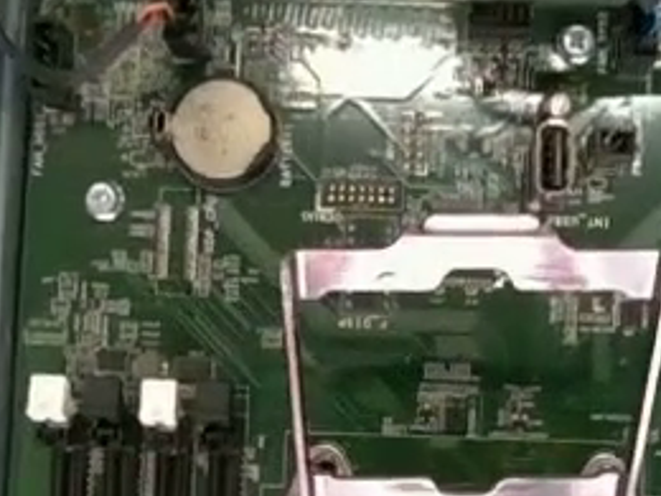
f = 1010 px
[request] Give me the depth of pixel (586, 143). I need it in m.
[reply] Roughly 0.203 m
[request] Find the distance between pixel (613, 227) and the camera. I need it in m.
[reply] Roughly 0.201 m
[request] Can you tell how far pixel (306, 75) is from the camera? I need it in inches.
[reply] Roughly 8.3 in
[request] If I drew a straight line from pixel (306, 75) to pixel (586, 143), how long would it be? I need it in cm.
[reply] Roughly 5.8 cm
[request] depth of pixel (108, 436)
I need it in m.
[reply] Roughly 0.191 m
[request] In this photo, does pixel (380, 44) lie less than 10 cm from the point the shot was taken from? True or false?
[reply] False
